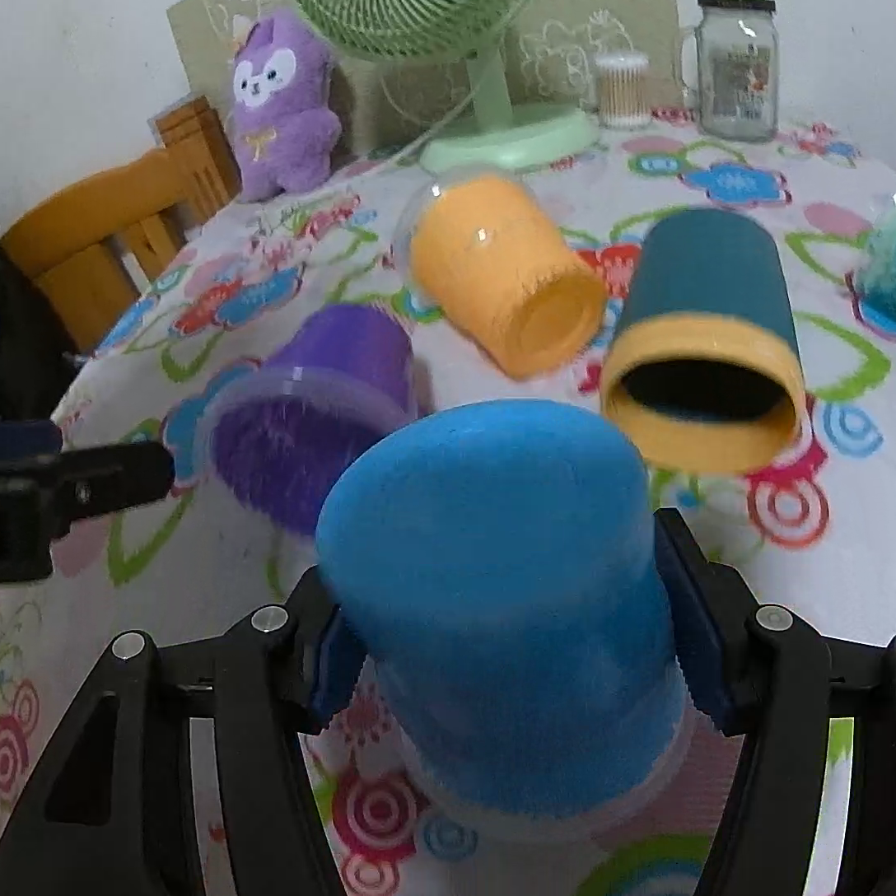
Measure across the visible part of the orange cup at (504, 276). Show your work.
Physical size ≈ 9.3 cm
Opposite edges: (434, 197), (576, 356)
Size in pixels = √((576 - 434)² + (356 - 197)²) = 213 px
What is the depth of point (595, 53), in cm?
46.7
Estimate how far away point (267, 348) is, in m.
0.272
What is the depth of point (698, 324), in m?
0.138
